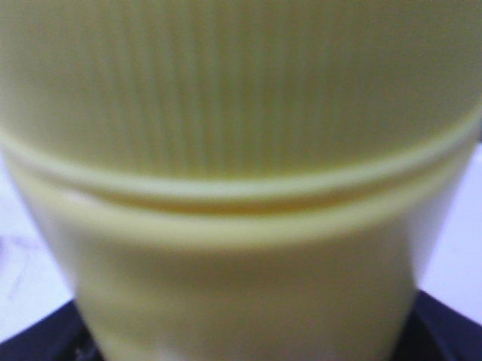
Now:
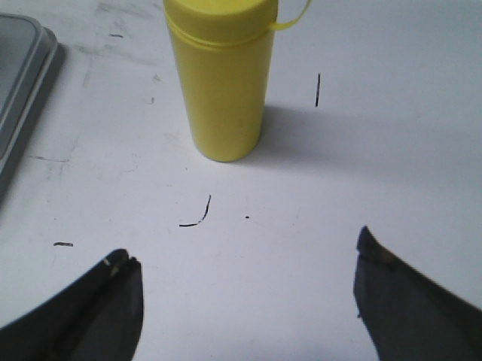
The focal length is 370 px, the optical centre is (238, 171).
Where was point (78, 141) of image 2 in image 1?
out of view
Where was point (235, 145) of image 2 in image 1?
out of view
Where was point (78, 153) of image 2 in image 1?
out of view
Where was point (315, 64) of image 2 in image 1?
hidden
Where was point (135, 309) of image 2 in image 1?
on the gripper
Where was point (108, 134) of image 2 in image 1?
out of view
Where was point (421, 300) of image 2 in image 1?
on the gripper
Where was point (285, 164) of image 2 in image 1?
out of view
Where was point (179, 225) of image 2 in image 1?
out of view
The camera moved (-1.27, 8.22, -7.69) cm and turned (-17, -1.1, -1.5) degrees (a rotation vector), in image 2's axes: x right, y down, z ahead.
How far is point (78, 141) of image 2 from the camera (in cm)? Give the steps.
In image 1: out of view, so can't triangulate
Depth: about 33.0 cm
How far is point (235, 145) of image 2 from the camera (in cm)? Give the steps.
In image 1: out of view, so can't triangulate
Depth: about 30.3 cm
